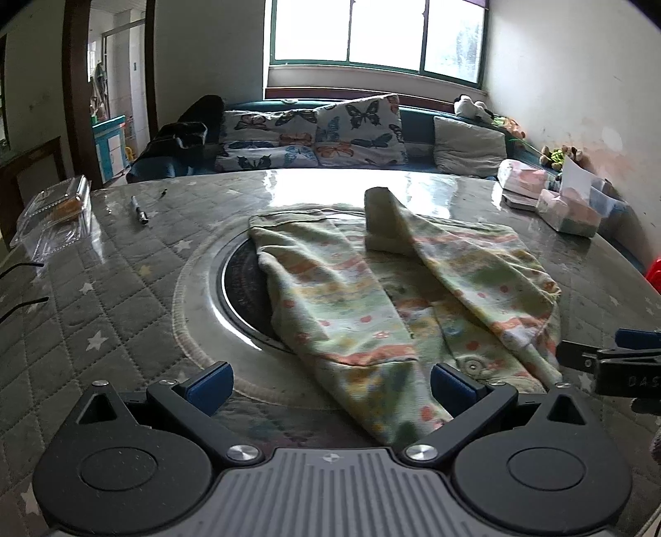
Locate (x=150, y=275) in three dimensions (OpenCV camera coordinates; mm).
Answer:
(-200, -17, 293)

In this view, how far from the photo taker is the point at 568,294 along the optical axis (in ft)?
0.997

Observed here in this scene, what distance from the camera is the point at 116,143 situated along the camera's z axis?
2475 millimetres

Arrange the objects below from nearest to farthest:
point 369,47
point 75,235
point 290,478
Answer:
point 290,478 → point 75,235 → point 369,47

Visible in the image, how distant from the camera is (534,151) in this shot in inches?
70.75

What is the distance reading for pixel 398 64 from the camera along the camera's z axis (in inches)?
88.95

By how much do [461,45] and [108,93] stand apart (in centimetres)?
420.2

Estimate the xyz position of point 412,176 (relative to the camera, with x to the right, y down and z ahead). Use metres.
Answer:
(0.165, -0.239, 0.594)

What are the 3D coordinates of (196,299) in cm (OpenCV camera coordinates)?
(-13.0, 0.8, 27.2)

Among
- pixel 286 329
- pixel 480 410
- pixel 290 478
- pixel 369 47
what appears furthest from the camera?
pixel 369 47

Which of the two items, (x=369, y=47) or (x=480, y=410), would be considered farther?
(x=369, y=47)

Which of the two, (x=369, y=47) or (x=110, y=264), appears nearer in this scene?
(x=110, y=264)

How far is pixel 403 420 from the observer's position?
6.66 inches

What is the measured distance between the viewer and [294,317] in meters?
0.225

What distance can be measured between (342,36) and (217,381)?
3025mm

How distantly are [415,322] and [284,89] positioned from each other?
2.294 m

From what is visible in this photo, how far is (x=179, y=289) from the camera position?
278 mm

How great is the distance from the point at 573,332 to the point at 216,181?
0.603 m

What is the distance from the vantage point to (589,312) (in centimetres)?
27.8

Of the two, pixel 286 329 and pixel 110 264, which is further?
pixel 110 264

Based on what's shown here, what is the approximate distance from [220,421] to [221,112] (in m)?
1.927

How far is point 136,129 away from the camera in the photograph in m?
3.043

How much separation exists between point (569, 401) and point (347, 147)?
1.907 meters
